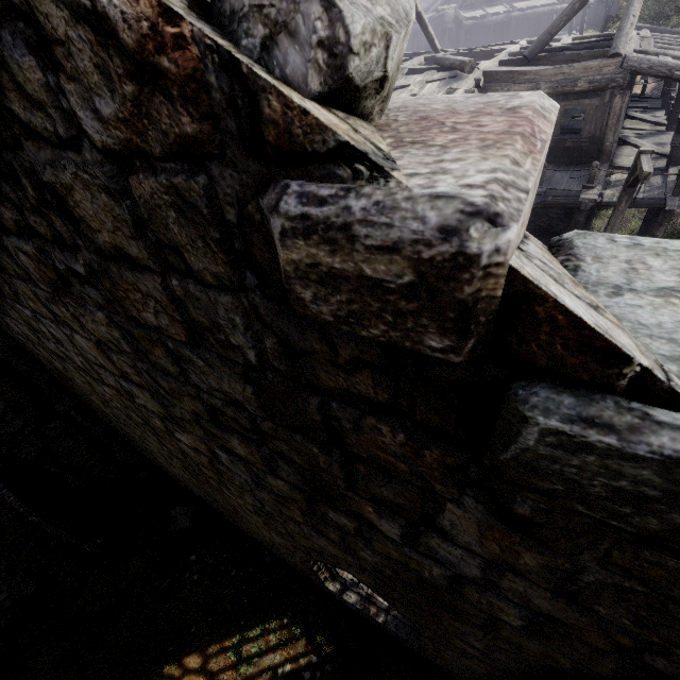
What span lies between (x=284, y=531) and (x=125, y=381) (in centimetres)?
254

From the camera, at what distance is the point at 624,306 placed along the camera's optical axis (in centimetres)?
101

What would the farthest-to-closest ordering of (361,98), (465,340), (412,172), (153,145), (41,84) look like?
(41,84), (153,145), (361,98), (465,340), (412,172)

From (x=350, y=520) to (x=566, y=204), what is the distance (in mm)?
13587

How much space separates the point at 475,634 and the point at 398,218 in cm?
368

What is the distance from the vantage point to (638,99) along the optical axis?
18.5m

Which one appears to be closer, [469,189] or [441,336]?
[469,189]

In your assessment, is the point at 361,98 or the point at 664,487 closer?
the point at 664,487

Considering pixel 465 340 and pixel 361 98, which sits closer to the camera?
pixel 465 340

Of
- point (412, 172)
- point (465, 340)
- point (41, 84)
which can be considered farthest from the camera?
point (41, 84)

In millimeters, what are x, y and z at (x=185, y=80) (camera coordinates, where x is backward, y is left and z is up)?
(-838, 381, 640)

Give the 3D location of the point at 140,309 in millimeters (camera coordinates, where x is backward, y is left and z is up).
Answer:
(-1888, 1106, 168)

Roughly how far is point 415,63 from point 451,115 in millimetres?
21988

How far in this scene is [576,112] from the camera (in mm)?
17594

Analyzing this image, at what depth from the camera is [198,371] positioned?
206 centimetres

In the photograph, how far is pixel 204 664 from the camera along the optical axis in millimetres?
6344

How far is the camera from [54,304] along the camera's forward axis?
8.71ft

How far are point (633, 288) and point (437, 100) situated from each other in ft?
2.96

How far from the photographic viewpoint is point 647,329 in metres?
0.94

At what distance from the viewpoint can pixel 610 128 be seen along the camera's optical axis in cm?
1173

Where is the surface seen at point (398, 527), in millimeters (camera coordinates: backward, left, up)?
(-2111, -366, -1165)

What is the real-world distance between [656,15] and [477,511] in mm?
31102

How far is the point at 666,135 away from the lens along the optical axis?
13977 mm
